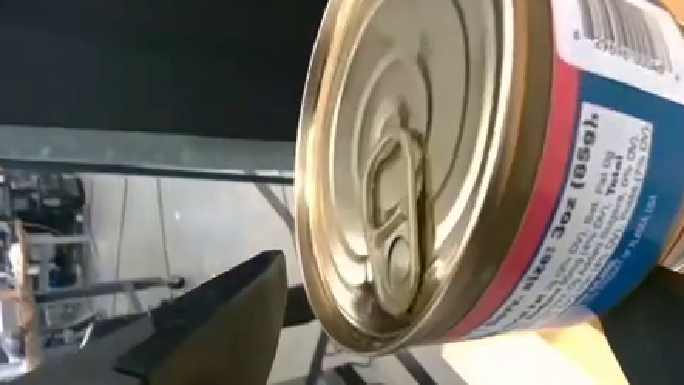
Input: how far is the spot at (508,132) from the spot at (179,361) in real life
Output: 5.3 cm.
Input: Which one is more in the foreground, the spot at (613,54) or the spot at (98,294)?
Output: The spot at (613,54).
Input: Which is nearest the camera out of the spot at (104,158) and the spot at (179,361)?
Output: The spot at (179,361).
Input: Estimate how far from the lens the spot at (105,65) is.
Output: 94.4 cm.
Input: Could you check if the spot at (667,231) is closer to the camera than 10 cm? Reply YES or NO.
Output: YES.
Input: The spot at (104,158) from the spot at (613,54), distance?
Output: 105.4 cm.
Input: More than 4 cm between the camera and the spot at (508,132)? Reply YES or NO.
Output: YES.
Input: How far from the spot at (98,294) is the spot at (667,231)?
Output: 379.3 cm.
